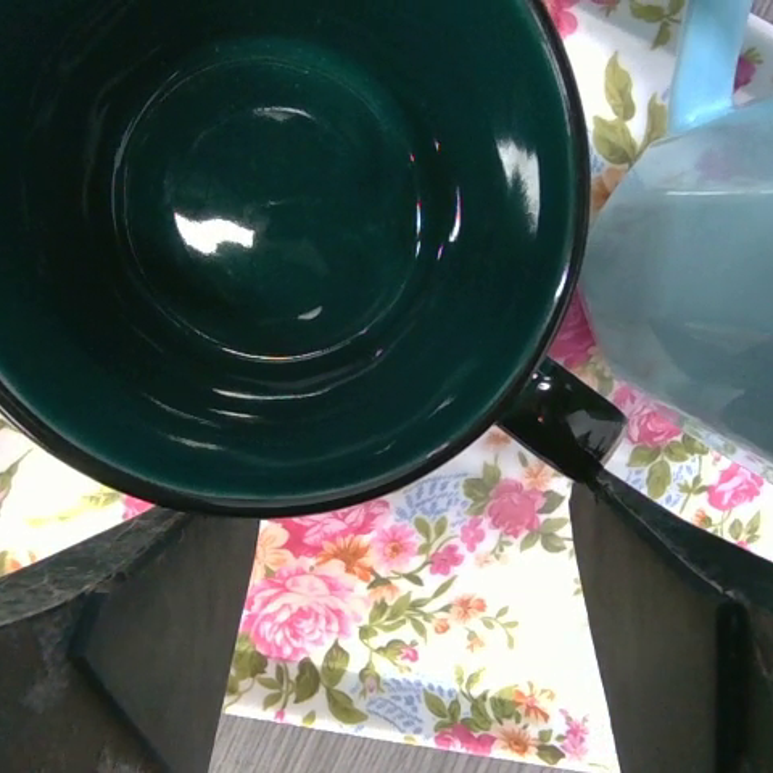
Please estimate how far the light blue cup lies ahead of the gripper tips along its pointing axis. Give it in cm. Answer in a sentence.
Answer: Counting only the direction the gripper points, the light blue cup is ahead of the jaw tips by 0.5 centimeters.
Gripper pointing at the light blue cup with under 4 centimeters of offset from its axis? Answer yes or no.
Answer: No
